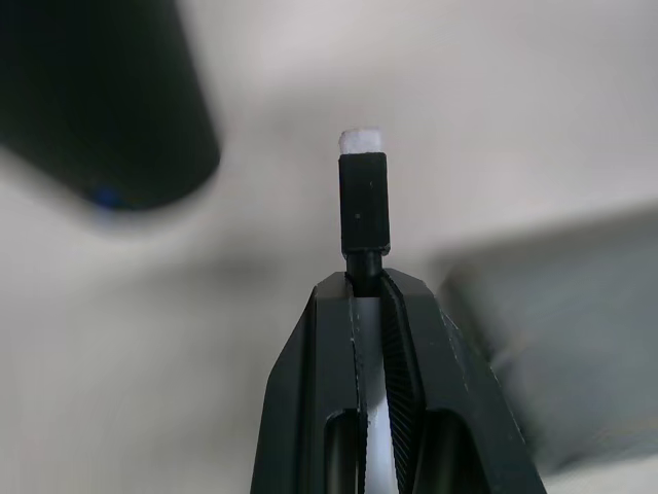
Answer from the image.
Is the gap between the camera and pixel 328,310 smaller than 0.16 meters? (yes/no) yes
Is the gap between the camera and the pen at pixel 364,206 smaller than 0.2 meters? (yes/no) yes
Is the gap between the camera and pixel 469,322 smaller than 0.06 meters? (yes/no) no
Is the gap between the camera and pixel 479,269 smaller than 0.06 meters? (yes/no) no
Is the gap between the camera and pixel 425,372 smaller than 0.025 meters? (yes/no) no
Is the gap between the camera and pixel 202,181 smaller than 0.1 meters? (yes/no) no
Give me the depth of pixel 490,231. 0.145 meters
